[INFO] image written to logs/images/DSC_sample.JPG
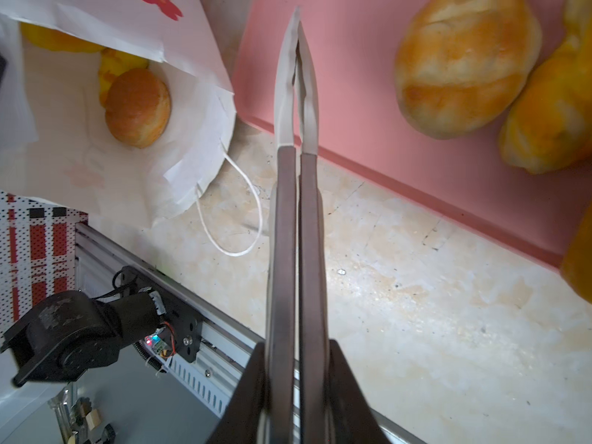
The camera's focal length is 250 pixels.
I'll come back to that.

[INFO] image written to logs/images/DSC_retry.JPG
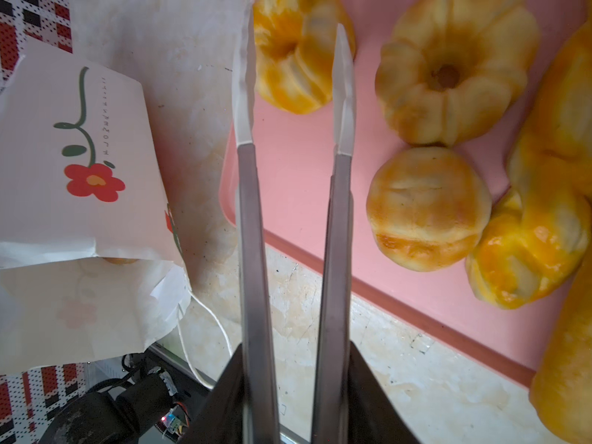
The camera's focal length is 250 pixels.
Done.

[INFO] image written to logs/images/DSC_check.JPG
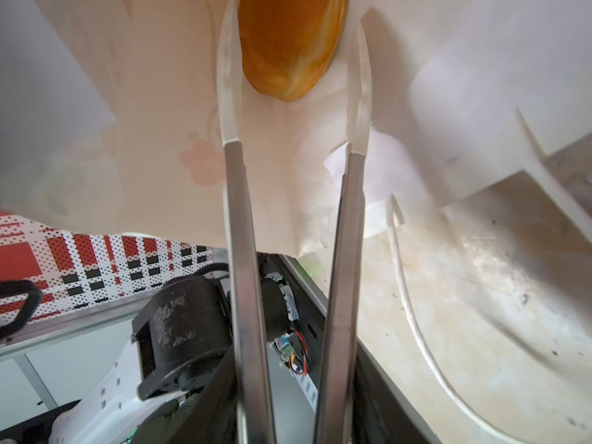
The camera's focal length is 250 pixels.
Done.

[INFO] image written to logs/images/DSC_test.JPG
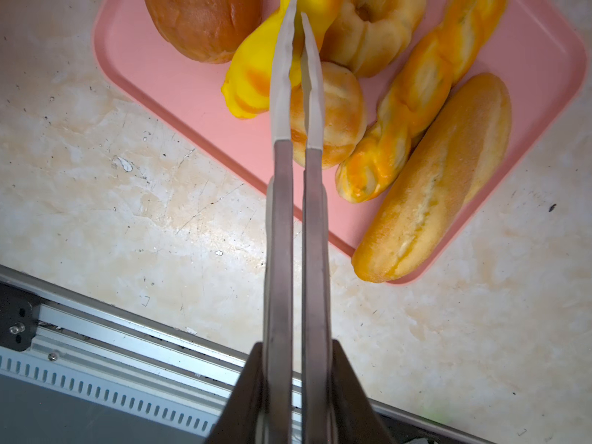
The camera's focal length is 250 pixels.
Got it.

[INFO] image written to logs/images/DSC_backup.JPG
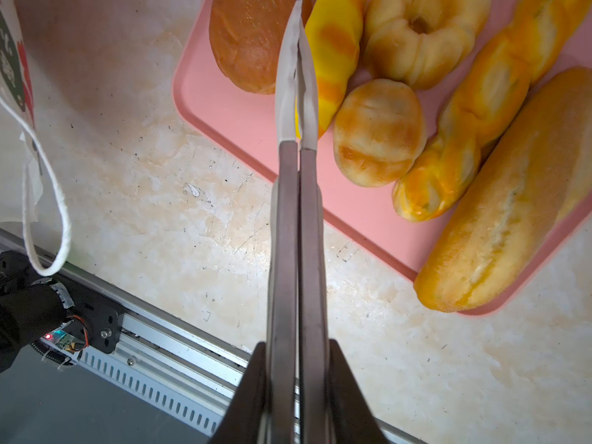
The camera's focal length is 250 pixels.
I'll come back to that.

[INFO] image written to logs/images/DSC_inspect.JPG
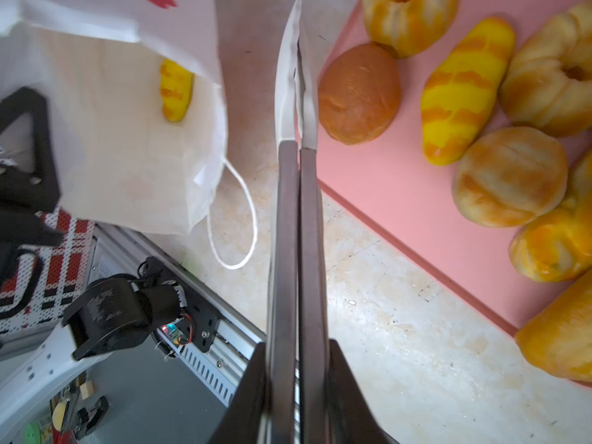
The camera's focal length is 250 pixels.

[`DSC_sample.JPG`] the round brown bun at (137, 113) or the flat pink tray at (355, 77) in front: the flat pink tray
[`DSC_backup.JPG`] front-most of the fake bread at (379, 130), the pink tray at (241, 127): the fake bread
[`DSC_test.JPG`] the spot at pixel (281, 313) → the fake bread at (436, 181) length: 18.7cm
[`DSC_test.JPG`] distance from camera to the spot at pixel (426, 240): 21.4cm
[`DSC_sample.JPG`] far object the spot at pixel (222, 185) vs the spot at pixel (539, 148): the spot at pixel (222, 185)
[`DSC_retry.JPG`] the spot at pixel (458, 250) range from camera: 16.2cm
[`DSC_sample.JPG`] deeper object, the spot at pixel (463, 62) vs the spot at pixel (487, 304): the spot at pixel (487, 304)
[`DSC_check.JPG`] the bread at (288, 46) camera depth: 13.7cm
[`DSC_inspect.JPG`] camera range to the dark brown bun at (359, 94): 25.1cm
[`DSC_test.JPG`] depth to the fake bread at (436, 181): 20.5cm
